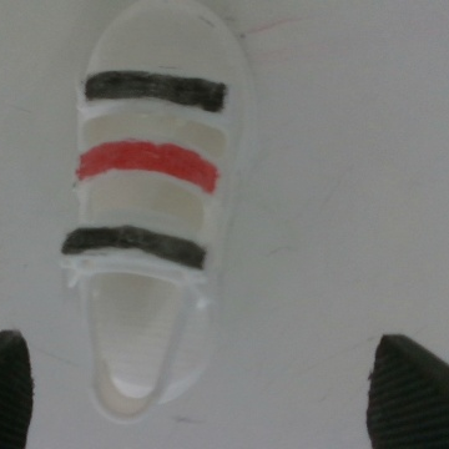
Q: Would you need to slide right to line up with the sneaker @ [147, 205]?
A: no
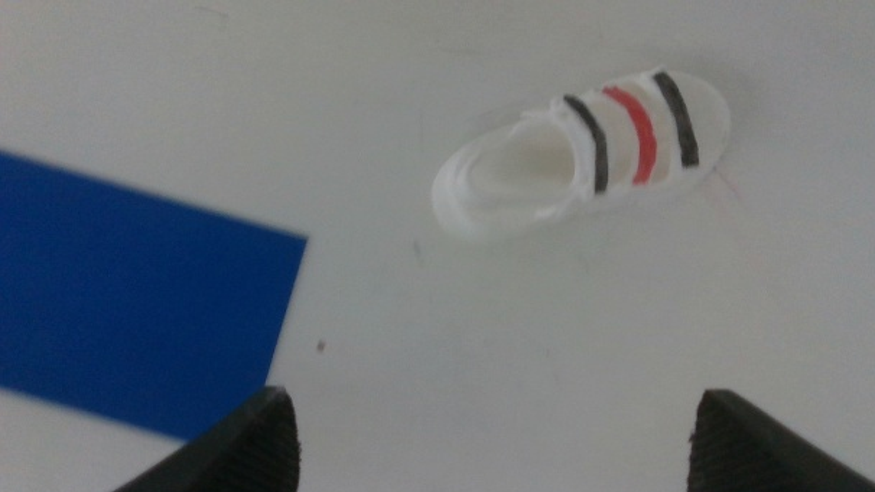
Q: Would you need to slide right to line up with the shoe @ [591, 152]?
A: yes
